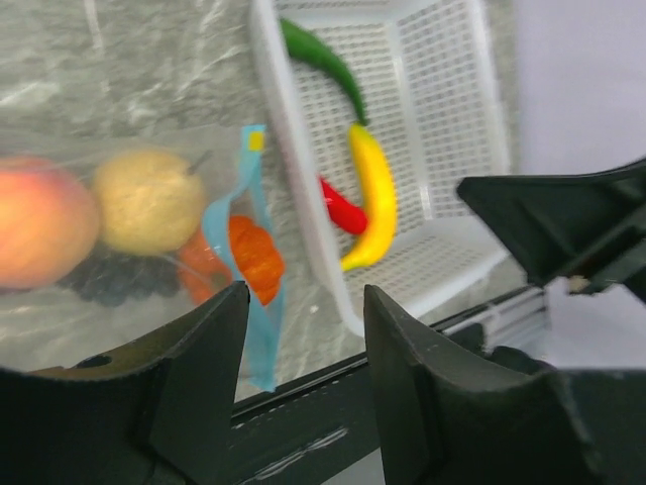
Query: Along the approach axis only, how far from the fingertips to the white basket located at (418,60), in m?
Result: 0.39
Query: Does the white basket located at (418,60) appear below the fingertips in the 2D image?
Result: no
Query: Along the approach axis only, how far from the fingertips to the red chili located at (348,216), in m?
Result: 0.21
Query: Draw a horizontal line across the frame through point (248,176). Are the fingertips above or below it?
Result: below
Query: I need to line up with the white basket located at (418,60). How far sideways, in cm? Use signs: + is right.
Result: +12
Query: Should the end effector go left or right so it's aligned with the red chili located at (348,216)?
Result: right
